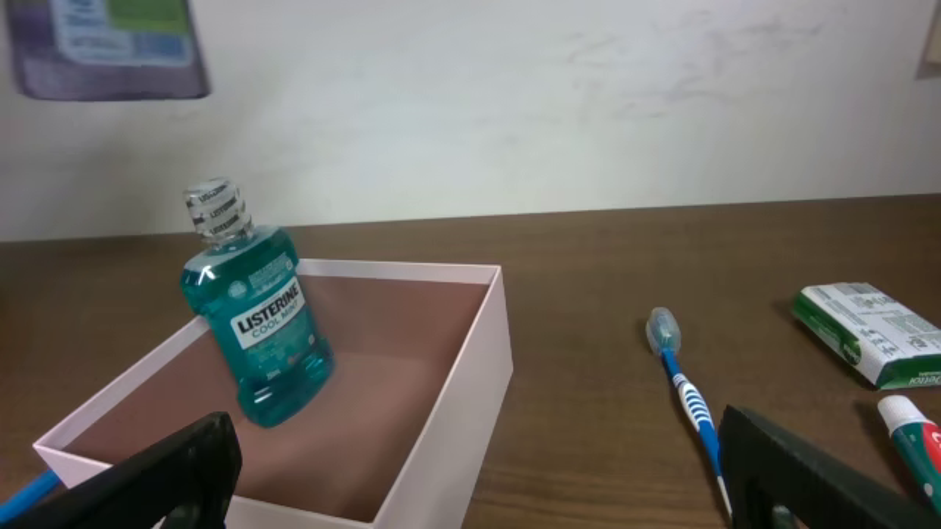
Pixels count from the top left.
Which way should the gripper move sideways to back away from the mouthwash bottle located at (x=240, y=285), right or left, from the camera's view?
right

To slide the box located at (x=879, y=337) away from the centre of the photo, which side of it should I push, right or left?
left

Would turning the camera right swing it away from or toward the box located at (x=879, y=337)?
toward

